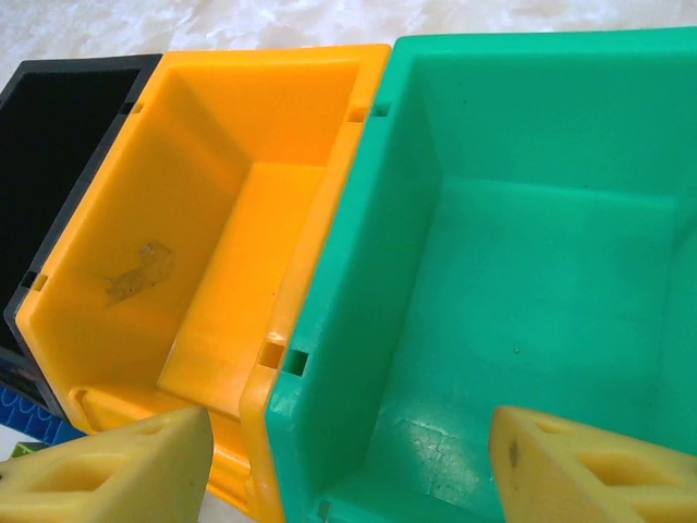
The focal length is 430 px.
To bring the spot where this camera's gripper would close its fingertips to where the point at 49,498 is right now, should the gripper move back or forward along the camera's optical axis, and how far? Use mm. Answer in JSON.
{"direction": "back", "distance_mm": 36}

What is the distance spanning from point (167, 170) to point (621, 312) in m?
0.21

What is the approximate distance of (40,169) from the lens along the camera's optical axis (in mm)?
270

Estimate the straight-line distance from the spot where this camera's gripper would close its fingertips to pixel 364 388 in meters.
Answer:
0.07

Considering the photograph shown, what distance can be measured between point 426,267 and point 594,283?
7.0 centimetres

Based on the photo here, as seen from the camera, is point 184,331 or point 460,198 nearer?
point 460,198

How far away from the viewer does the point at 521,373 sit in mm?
172

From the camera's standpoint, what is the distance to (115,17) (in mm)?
409

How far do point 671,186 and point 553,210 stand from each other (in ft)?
0.14

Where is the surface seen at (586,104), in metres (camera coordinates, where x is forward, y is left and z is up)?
(0.149, -0.083, 0.057)

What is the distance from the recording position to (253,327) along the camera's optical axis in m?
0.22

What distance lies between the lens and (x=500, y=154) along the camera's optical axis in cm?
18.7

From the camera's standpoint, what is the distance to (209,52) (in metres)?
0.20

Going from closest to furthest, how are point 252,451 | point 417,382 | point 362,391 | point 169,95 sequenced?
point 252,451, point 362,391, point 417,382, point 169,95

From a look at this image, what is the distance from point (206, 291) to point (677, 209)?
0.23 metres

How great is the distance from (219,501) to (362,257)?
14.2cm

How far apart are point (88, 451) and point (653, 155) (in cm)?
19.5

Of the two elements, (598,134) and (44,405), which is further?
(44,405)

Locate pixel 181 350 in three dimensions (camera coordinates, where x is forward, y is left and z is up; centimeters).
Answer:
(23.0, 9.0, -4.5)

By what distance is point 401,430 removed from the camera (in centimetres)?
17.7

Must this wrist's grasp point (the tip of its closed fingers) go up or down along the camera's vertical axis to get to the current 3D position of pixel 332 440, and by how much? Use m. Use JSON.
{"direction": "down", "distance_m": 0.022}

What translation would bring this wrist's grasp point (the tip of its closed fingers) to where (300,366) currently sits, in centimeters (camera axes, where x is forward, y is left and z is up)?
(2.9, 1.4, 0.7)

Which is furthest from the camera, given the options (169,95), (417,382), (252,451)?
(169,95)

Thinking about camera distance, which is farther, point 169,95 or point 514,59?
point 169,95

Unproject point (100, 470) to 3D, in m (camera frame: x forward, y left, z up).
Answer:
(0.070, 0.041, -0.034)

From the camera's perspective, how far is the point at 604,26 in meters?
0.22

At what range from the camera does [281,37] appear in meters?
0.31
